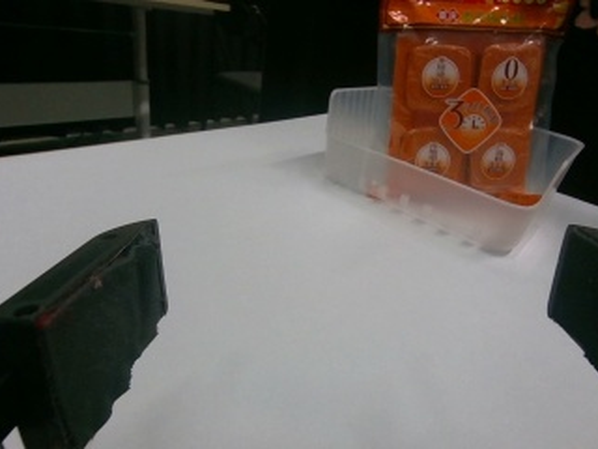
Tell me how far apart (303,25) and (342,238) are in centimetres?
135.0

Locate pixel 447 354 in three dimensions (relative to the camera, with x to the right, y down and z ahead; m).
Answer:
(0.089, 0.078, 0.238)

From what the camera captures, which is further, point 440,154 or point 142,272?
point 440,154

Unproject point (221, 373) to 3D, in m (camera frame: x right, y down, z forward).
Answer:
(-0.039, 0.075, 0.207)

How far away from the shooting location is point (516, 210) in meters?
0.32

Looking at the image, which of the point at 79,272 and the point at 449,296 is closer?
the point at 79,272

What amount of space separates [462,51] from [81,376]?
408mm

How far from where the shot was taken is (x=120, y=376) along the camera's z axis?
7.5 cm

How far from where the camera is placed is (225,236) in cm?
32.0

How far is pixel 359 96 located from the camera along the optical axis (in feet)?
1.53

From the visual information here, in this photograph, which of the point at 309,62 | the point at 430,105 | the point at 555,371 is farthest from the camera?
the point at 309,62

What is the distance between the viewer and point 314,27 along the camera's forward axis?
57.51 inches

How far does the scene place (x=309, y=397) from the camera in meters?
0.20

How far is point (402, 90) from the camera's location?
40.7cm

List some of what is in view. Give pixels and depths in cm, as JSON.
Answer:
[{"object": "tray", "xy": [447, 191], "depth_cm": 35.7}, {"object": "pack", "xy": [469, 103], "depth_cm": 38.4}]

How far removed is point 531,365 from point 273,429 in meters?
0.16

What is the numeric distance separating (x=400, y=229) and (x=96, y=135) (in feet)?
7.04

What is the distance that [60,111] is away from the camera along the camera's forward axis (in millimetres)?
1626
